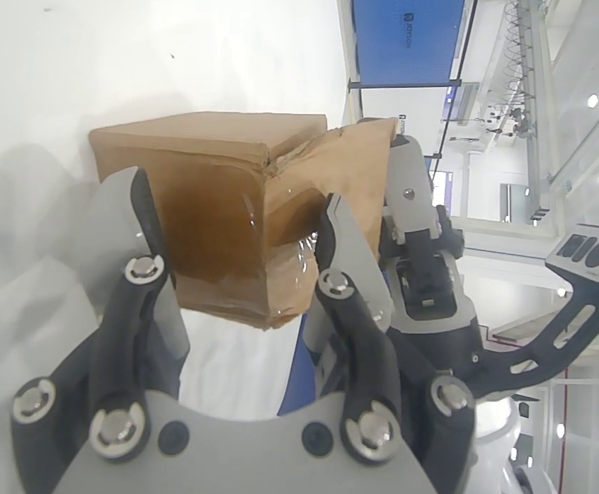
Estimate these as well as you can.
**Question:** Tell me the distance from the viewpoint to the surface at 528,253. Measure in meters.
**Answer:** roughly 6.394 meters

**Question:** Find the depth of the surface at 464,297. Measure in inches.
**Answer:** roughly 8.1 inches

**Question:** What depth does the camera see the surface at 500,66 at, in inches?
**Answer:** roughly 232.7 inches

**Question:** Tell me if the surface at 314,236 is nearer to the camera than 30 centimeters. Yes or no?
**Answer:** yes

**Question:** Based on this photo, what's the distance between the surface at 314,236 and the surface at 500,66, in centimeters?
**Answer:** roughly 744.4 centimeters

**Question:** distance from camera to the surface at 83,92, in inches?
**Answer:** roughly 4.6 inches

